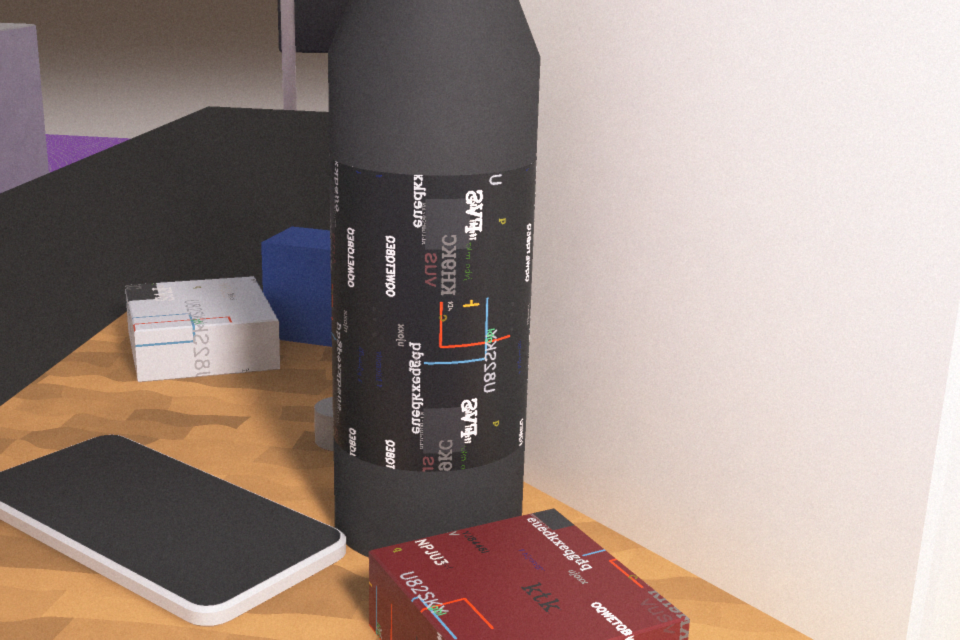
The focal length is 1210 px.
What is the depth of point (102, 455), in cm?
52.3
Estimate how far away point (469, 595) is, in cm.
38.2
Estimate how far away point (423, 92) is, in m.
0.400
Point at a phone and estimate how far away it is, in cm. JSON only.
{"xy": [166, 528], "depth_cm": 46.3}
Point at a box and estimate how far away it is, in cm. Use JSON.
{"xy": [201, 328], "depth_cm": 62.7}
